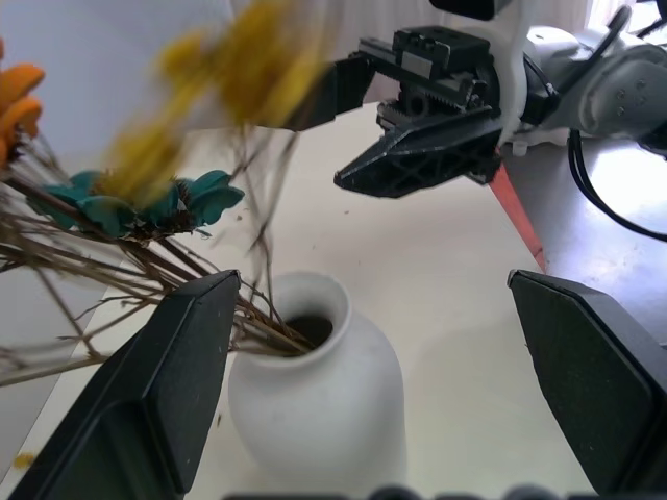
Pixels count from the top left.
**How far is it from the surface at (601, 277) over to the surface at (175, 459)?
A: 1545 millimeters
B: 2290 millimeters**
A

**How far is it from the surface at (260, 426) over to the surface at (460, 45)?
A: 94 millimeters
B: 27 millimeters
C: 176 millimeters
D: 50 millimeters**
C

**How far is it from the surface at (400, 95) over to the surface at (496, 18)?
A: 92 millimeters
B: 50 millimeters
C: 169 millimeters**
B

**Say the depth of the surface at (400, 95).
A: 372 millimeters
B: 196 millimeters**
B

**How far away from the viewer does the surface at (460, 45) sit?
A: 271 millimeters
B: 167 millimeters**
B

